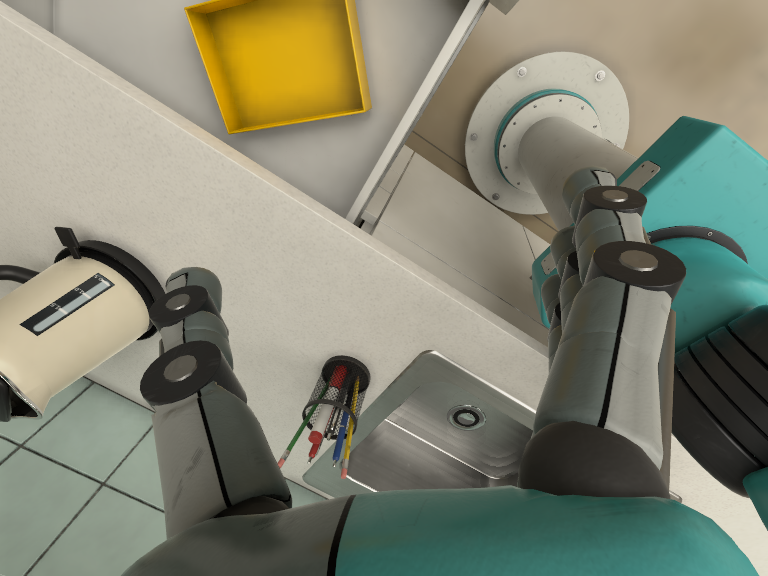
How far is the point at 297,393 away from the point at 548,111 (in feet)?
3.257

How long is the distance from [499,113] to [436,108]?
20.3 cm

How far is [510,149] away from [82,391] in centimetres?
122.3

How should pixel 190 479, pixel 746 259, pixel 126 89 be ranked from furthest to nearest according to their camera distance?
1. pixel 126 89
2. pixel 746 259
3. pixel 190 479

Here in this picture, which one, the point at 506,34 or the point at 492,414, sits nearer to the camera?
the point at 492,414

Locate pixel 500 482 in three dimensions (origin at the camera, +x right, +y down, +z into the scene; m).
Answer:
(0.305, 0.510, 0.942)

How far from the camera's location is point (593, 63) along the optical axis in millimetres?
1011

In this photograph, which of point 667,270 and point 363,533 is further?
point 667,270

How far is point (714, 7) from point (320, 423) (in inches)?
55.06

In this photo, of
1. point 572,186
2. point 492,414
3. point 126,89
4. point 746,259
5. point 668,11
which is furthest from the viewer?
point 668,11

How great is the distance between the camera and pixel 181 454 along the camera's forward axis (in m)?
0.065

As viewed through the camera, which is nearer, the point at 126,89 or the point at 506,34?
the point at 126,89

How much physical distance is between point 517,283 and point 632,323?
76.2 cm

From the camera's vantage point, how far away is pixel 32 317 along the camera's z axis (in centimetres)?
44.0

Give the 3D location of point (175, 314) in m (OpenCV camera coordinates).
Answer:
(-0.058, 0.007, 0.099)

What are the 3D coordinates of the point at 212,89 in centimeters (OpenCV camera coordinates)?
(-23.7, -27.4, 49.7)

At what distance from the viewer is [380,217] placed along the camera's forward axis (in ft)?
2.135

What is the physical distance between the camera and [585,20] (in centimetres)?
100.1

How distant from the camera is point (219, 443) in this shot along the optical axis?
6.6 cm

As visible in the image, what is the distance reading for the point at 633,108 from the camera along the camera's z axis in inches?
42.77

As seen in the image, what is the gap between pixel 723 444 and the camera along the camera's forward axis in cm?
26.5

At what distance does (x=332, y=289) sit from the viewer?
51.7cm

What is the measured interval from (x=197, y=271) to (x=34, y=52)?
1.732 ft
